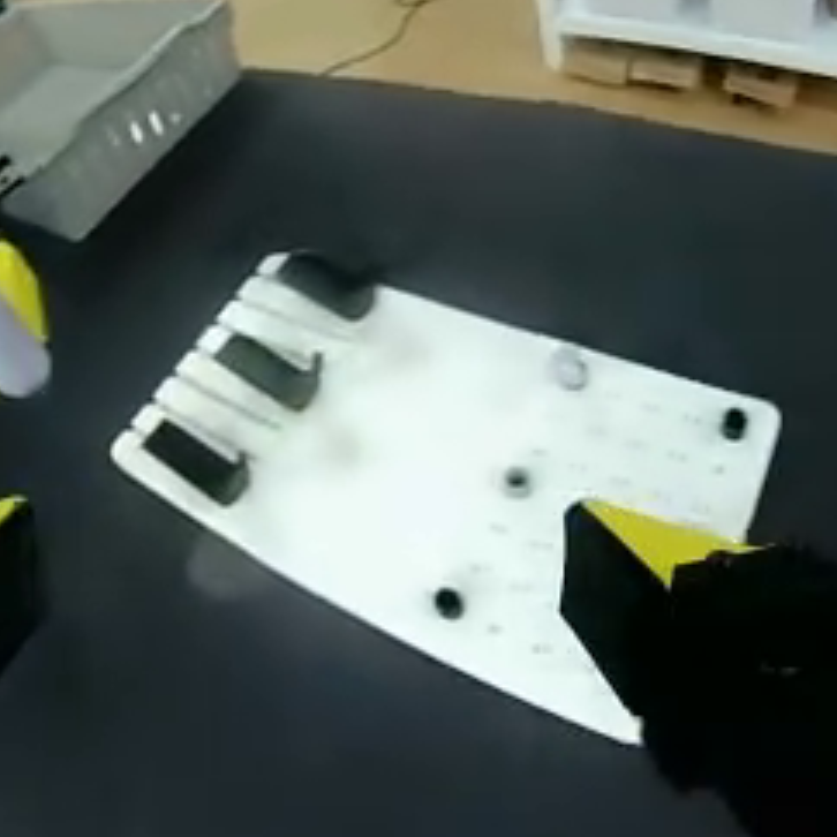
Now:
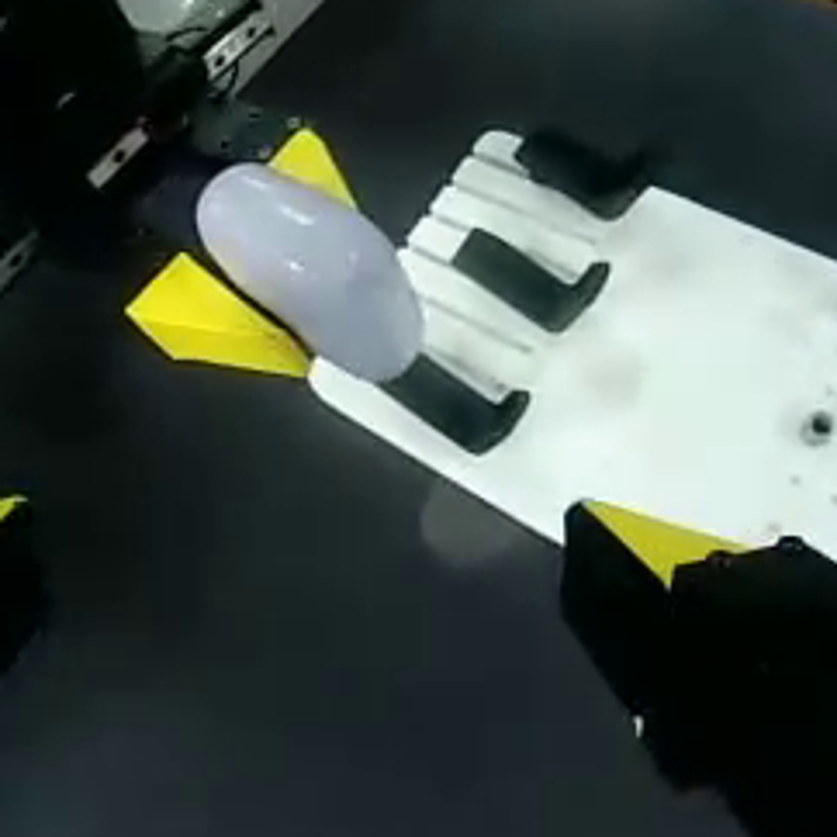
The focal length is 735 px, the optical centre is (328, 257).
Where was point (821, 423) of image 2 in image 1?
[516, 478]
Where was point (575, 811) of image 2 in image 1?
[303, 802]
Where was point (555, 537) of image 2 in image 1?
[286, 573]
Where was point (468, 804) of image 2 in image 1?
[216, 790]
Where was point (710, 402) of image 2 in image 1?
[423, 463]
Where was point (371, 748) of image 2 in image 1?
[143, 741]
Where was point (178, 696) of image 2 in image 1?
[7, 699]
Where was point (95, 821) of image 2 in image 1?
out of view
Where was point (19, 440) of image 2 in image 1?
out of view
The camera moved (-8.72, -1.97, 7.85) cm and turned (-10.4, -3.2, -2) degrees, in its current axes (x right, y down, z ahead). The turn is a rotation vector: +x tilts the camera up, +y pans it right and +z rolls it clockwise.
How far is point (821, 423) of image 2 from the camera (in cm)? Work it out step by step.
Same point in image 1: (516, 478)
Lens distortion: too large to triangulate
Depth ≈ 22.1 cm
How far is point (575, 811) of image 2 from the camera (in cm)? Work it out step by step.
Same point in image 1: (303, 802)
Lens distortion: too large to triangulate
Depth ≈ 18.7 cm
